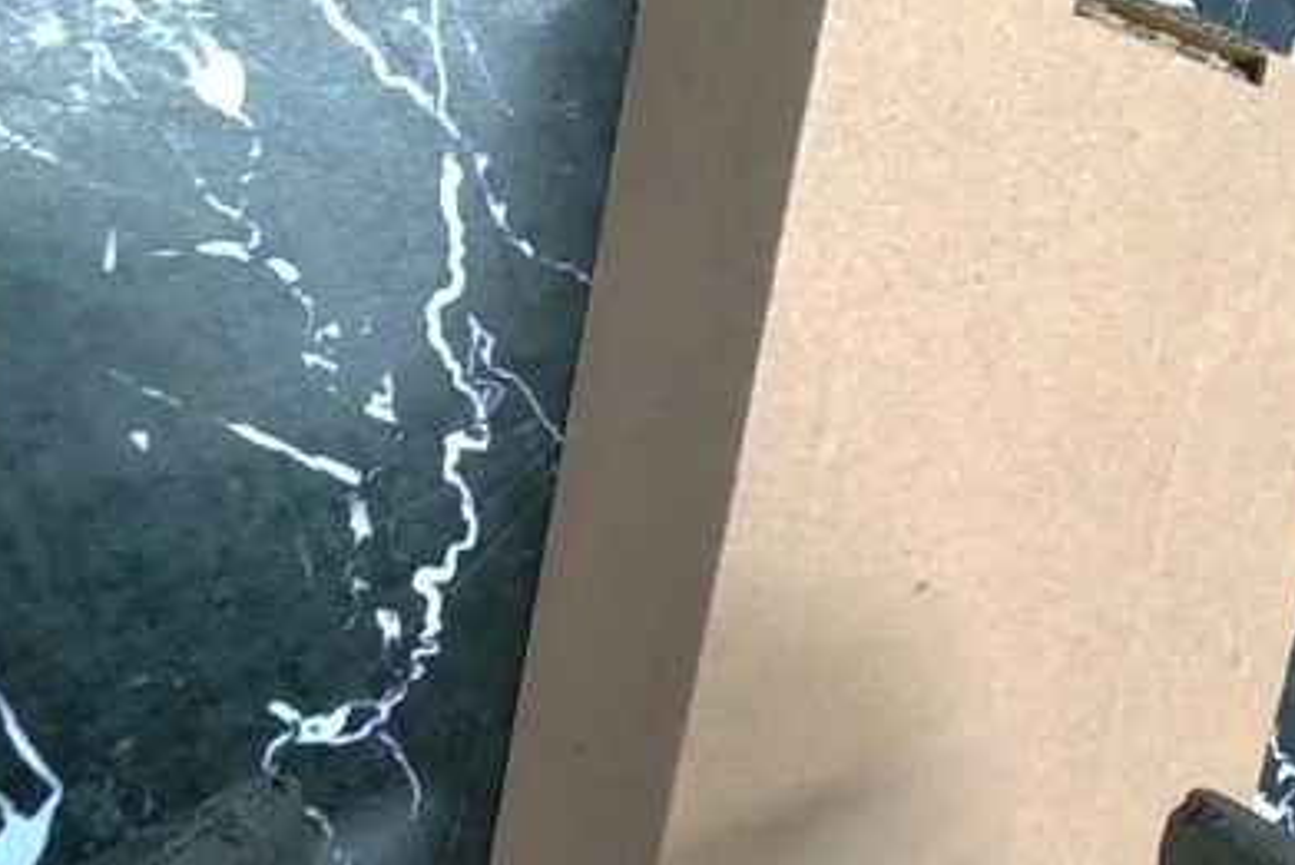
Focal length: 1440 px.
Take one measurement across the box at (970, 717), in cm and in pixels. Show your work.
Actual size ~ 9.5 cm
Endpoints: (537, 611), (1216, 778)
Size in the image = sqrt((1216 - 537)**2 + (778 - 611)**2) = 699 px
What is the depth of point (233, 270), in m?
0.173
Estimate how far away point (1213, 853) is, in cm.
13.2
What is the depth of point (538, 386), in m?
0.194
